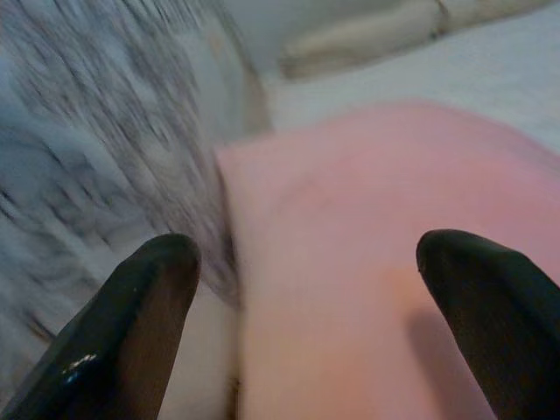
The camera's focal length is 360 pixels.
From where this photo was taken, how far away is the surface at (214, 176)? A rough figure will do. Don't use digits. thirteen inches
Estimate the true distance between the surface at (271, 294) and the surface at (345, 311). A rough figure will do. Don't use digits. two inches
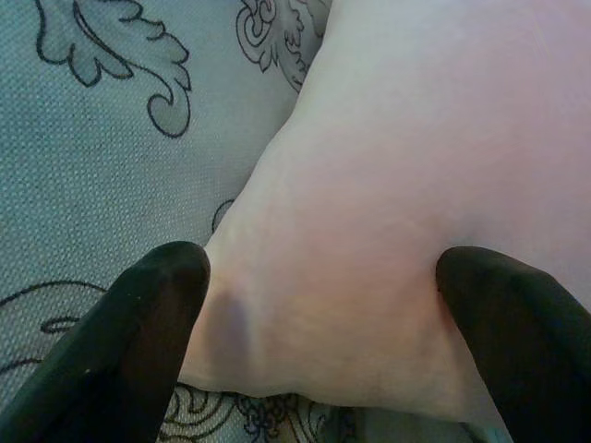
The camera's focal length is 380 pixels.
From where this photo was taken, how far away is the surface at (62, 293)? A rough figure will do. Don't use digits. five inches
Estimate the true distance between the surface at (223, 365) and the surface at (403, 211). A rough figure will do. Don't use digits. three inches
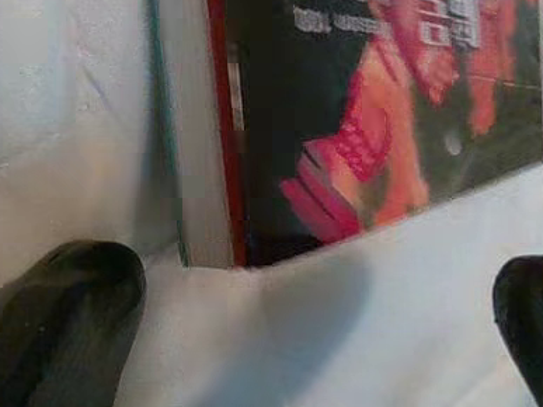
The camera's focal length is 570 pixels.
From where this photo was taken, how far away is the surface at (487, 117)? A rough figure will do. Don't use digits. six inches
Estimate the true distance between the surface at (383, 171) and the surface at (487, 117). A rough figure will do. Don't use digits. two inches
